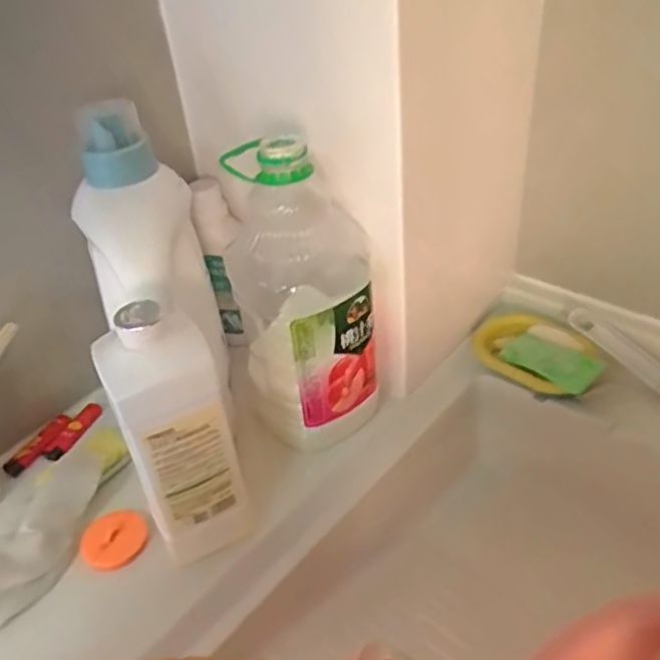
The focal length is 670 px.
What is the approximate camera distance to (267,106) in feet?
2.304

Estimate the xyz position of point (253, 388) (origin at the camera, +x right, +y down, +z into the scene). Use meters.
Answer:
(-0.074, 0.057, 0.648)

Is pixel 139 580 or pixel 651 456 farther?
pixel 651 456

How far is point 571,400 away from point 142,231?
1.494 feet

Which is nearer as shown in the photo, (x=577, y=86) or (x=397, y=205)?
(x=397, y=205)

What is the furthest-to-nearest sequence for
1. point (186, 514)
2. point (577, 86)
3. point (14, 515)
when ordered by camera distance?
1. point (577, 86)
2. point (14, 515)
3. point (186, 514)

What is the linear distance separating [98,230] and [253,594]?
0.341 m

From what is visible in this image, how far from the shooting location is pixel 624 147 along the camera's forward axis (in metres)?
0.684

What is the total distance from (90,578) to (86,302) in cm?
26.8

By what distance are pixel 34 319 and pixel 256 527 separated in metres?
0.304

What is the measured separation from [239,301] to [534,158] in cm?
36.1

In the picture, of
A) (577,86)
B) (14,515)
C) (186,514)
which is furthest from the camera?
(577,86)

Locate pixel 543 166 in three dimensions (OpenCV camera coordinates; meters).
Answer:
(0.233, -0.180, 0.734)

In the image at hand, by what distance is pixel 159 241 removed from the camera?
552 millimetres

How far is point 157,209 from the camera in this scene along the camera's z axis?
57.3 cm

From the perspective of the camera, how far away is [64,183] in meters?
0.803

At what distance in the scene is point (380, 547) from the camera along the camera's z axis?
0.650m

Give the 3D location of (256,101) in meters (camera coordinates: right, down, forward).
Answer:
(-0.076, -0.237, 0.695)

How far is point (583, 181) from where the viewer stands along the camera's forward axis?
0.725 meters

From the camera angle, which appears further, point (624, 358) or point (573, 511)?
point (624, 358)

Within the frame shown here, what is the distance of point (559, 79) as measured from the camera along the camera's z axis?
26.76 inches

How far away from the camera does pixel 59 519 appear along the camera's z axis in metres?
0.577

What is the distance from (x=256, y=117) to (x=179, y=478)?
391 mm
